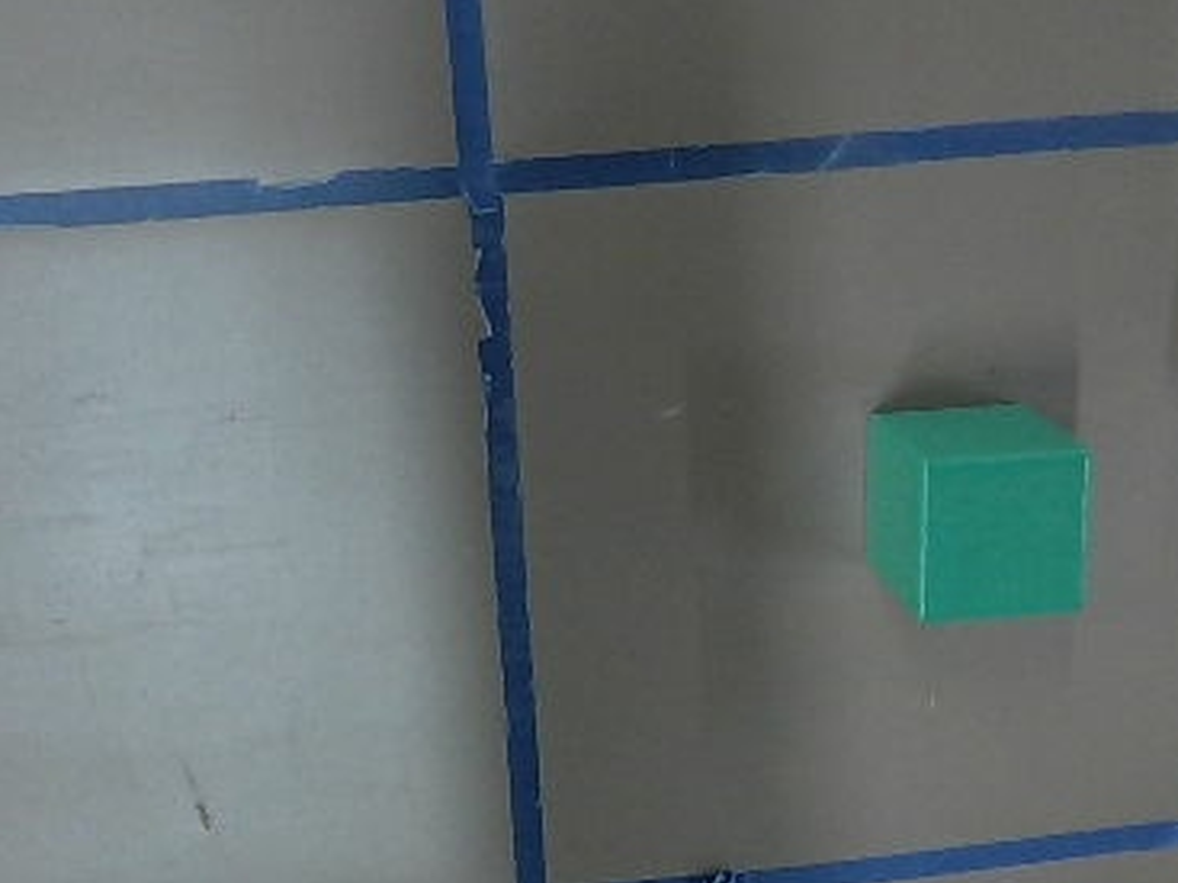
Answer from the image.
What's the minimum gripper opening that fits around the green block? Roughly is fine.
roughly 6 cm
